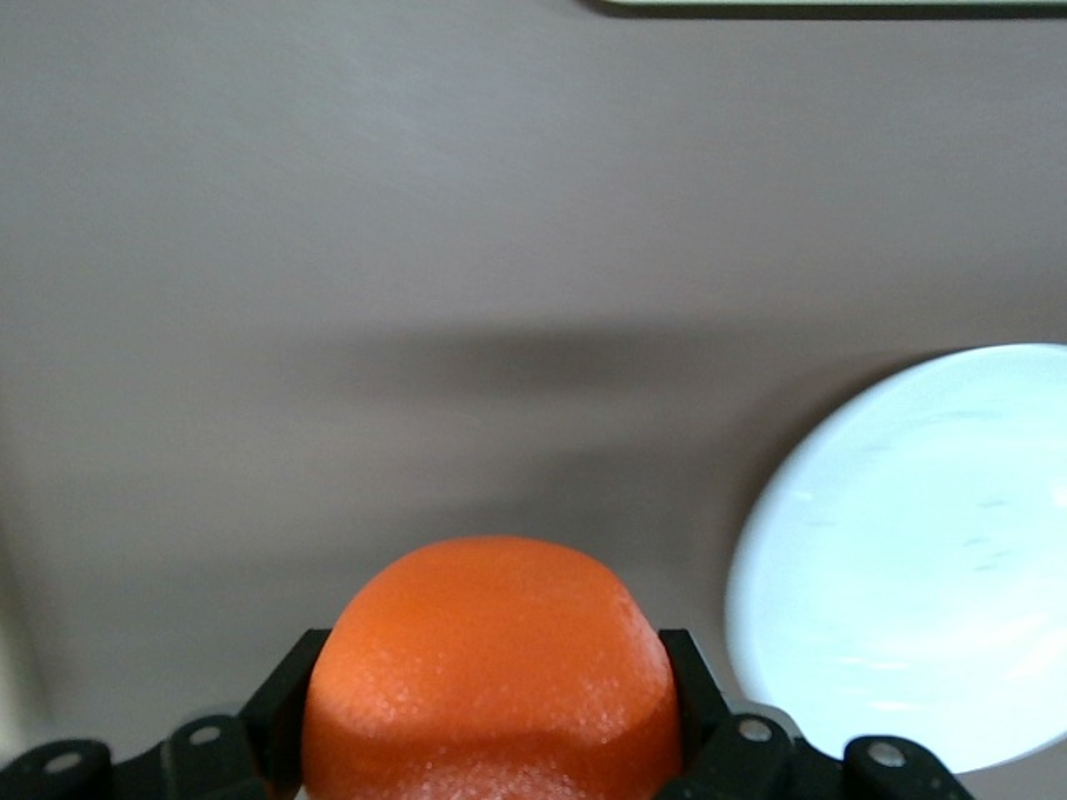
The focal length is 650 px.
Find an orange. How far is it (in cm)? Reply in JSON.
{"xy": [494, 670], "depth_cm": 12.0}
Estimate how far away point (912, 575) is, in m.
0.324
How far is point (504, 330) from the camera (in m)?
0.279
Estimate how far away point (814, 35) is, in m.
0.256
